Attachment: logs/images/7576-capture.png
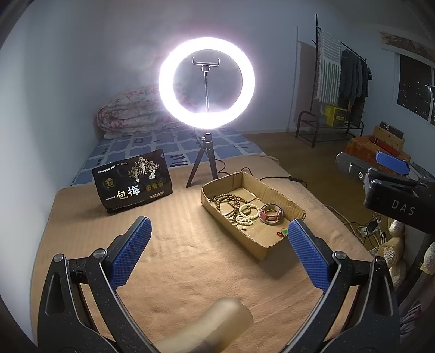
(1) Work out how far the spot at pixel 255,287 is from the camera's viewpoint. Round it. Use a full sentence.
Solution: The z-distance from the camera to the spot at pixel 255,287 is 11 inches.
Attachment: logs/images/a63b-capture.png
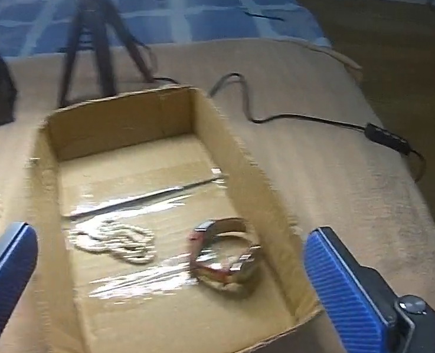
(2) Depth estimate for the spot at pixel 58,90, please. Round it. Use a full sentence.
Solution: In this image, the depth of the spot at pixel 58,90 is roughly 18 inches.
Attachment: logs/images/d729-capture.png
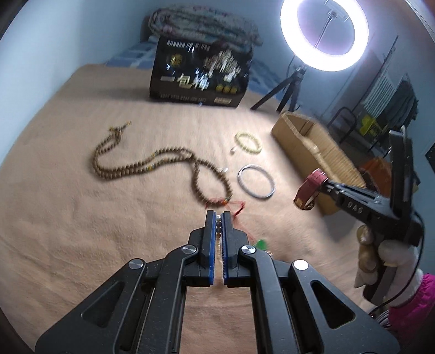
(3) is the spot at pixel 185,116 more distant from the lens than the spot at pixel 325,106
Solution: no
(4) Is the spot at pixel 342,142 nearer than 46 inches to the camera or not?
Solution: no
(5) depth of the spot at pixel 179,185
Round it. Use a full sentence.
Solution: The depth at the spot at pixel 179,185 is 9 inches.
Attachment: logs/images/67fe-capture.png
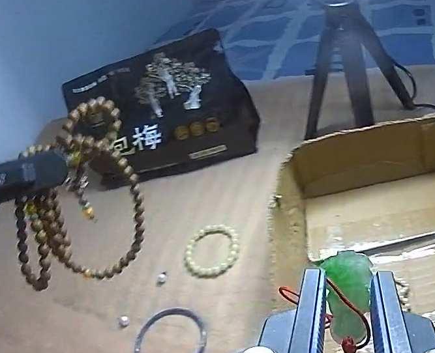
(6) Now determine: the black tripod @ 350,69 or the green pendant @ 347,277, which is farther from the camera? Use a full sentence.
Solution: Given the black tripod @ 350,69 and the green pendant @ 347,277, the farther one from the lens is the black tripod.
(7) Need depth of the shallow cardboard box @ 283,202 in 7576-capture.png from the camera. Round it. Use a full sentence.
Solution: Looking through the camera, the shallow cardboard box @ 283,202 in 7576-capture.png is about 18 inches away.
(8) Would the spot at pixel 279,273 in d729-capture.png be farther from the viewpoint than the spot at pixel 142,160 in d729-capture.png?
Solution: no
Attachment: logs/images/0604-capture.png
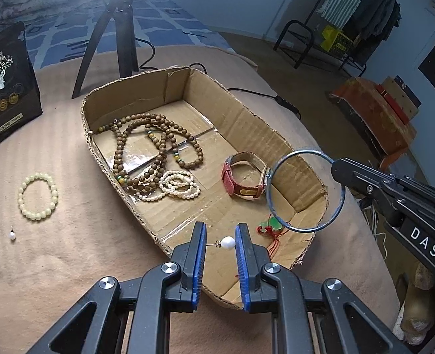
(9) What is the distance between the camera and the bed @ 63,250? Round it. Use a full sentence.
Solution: The z-distance from the camera to the bed @ 63,250 is 6 inches.
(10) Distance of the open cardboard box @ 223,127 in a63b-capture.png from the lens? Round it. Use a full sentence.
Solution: The open cardboard box @ 223,127 in a63b-capture.png is at a depth of 13 inches.
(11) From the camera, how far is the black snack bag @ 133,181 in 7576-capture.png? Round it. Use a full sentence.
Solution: From where the picture was taken, the black snack bag @ 133,181 in 7576-capture.png is about 18 inches away.
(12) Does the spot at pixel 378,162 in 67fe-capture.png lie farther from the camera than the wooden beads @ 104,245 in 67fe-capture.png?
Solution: no
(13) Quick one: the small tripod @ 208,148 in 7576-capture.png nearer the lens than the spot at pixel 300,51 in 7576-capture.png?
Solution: yes
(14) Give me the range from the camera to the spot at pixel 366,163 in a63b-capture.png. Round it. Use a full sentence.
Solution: The camera's distance to the spot at pixel 366,163 in a63b-capture.png comes out to 15 inches.
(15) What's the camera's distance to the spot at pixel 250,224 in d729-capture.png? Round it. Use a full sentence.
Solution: The depth at the spot at pixel 250,224 in d729-capture.png is 9 inches.
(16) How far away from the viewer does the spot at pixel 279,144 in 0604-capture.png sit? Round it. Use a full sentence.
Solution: The z-distance from the camera to the spot at pixel 279,144 in 0604-capture.png is 9 inches.
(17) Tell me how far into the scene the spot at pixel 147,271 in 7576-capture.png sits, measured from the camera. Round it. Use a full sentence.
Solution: The estimated depth of the spot at pixel 147,271 in 7576-capture.png from the camera is 12 inches.
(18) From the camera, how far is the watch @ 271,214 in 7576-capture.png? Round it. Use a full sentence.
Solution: The watch @ 271,214 in 7576-capture.png lies at roughly 18 inches from the camera.
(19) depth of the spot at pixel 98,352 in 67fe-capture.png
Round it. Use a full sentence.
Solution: Seen from the camera, the spot at pixel 98,352 in 67fe-capture.png lies at a depth of 14 inches.
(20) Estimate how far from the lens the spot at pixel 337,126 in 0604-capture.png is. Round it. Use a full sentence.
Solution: The image puts the spot at pixel 337,126 in 0604-capture.png at a depth of 46 inches.
